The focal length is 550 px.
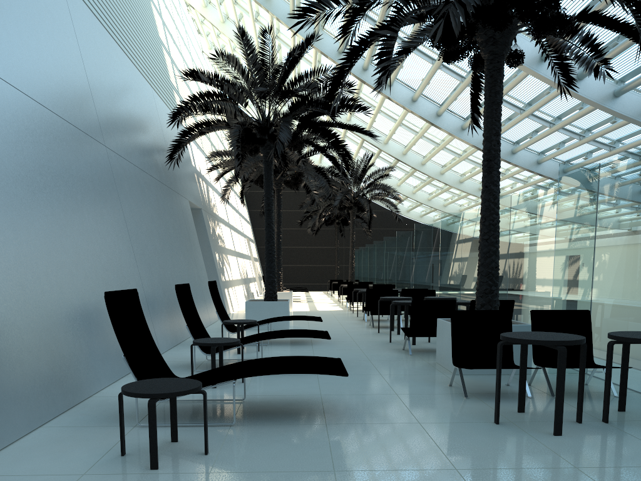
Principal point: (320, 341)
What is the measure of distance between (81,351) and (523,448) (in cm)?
447

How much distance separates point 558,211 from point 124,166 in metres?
6.76

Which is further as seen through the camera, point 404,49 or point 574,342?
point 404,49

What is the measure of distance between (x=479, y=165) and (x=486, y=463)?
20236 millimetres

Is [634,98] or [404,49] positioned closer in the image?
[404,49]

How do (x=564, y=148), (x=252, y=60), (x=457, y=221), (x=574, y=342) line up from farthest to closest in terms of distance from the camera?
(x=564, y=148) > (x=457, y=221) > (x=252, y=60) > (x=574, y=342)

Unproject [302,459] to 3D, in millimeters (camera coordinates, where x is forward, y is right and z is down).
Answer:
(3861, -131, 829)

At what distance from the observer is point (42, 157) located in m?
5.95

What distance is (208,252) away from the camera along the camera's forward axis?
16608mm

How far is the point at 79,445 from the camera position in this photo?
417cm

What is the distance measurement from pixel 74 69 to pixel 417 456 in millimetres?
7261

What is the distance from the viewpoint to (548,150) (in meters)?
18.3

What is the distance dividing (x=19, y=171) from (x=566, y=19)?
6574 mm

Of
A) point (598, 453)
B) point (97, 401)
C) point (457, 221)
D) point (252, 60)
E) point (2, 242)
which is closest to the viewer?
point (598, 453)

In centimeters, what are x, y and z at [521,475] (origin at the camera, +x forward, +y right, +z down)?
(355, 131, 87)

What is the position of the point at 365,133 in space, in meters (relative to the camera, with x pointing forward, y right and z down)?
(12.53, 1.04, -4.78)

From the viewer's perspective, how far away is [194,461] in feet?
12.5

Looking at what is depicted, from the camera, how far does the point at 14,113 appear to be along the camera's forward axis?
551 cm

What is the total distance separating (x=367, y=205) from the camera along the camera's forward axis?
24.0 m

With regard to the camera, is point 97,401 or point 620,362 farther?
point 620,362

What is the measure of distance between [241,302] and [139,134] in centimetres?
1078

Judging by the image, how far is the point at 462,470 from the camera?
364cm

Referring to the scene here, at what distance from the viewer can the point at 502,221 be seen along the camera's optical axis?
9.61m
